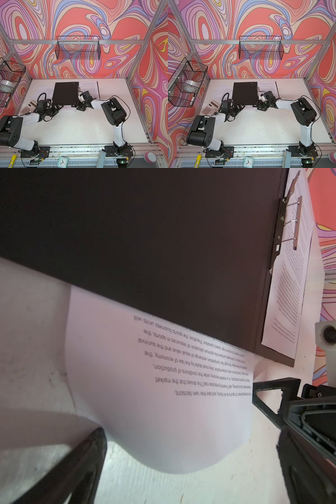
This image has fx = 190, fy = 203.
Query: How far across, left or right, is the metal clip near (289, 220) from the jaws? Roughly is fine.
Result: 14 cm to the right.
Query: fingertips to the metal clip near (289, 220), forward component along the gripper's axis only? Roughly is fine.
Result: 23 cm.
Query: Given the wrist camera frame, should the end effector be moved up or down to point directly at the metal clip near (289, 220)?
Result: Up.
